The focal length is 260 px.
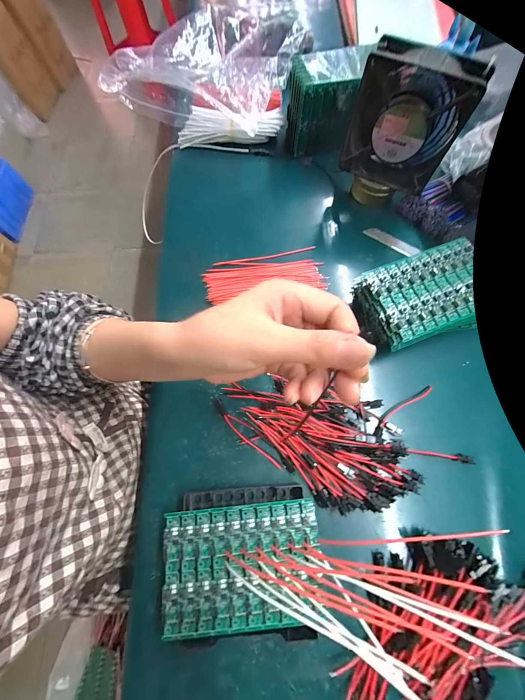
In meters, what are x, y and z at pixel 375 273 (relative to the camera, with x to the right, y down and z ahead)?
(0.127, -0.086, 0.293)

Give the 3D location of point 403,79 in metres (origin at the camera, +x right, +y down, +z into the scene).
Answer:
(0.144, -0.277, 0.265)

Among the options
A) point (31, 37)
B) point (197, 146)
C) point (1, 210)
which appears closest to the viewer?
point (197, 146)

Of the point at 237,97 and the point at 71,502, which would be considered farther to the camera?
the point at 237,97

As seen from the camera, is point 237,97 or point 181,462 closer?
point 181,462

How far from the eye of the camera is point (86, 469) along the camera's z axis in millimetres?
244

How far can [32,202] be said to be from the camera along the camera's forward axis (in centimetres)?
130.7

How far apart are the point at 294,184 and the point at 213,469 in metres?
0.485

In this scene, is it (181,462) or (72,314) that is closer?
(72,314)

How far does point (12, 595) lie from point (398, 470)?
0.319 meters

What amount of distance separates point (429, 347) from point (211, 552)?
1.081ft

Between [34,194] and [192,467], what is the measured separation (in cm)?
176.9

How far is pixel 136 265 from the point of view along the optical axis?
1233 mm

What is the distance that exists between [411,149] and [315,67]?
0.192 meters

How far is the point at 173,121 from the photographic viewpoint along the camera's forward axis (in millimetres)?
401

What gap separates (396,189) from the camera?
13.84 inches

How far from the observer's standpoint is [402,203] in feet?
1.209

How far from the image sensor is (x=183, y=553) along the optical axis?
23.4 centimetres

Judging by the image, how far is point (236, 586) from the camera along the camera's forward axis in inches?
8.84

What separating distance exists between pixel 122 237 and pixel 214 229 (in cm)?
85.3

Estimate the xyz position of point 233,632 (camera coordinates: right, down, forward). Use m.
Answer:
(-0.024, 0.236, 0.217)

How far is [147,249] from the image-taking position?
3.855 feet

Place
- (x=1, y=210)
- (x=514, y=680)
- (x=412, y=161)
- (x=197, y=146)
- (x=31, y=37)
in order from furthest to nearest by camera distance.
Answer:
1. (x=31, y=37)
2. (x=1, y=210)
3. (x=197, y=146)
4. (x=412, y=161)
5. (x=514, y=680)
